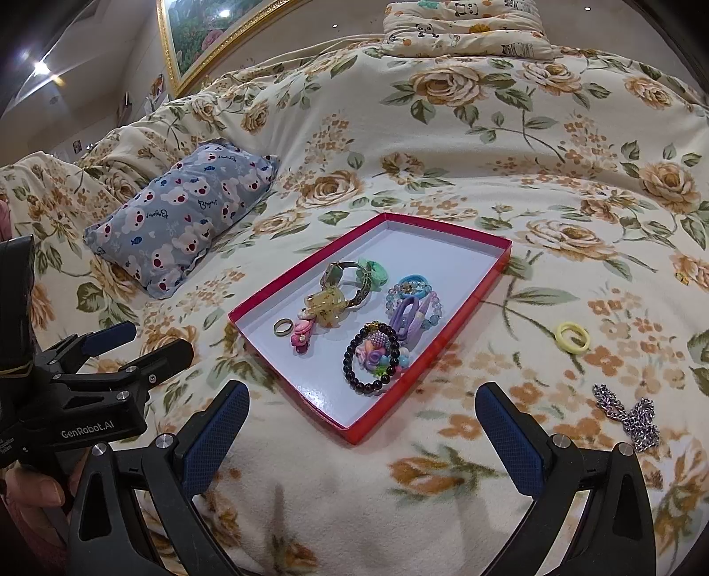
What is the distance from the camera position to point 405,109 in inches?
20.30

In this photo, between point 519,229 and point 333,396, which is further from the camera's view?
point 519,229

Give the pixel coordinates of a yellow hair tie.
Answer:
(560, 334)

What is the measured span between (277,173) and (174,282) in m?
0.456

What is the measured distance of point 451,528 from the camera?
10.6 centimetres

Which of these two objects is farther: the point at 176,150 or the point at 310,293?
the point at 176,150

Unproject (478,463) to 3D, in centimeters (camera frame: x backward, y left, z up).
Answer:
(-13.5, -7.3, -9.8)

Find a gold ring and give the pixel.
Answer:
(279, 328)

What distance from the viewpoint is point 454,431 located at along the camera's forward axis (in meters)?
0.164

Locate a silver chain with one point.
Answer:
(631, 416)

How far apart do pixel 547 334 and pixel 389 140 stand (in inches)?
21.94

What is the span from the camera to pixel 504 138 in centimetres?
45.0

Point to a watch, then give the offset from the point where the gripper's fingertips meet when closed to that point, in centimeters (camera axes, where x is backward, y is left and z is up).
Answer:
(349,283), offset (-21.3, 1.4, 6.2)

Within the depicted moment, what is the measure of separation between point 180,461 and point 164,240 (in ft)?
2.130

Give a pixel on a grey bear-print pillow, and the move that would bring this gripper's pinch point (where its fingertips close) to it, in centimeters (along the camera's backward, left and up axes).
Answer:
[186,212], offset (-42.8, 43.7, 26.5)

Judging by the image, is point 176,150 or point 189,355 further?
point 176,150

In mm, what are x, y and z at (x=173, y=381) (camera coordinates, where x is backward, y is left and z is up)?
(-300, 256, -106)

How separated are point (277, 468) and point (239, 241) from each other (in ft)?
1.977

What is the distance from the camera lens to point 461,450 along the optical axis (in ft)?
0.486

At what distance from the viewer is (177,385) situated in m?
0.279

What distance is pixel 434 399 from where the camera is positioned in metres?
0.192

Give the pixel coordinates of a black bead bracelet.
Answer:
(348, 359)

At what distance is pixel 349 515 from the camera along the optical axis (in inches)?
4.96
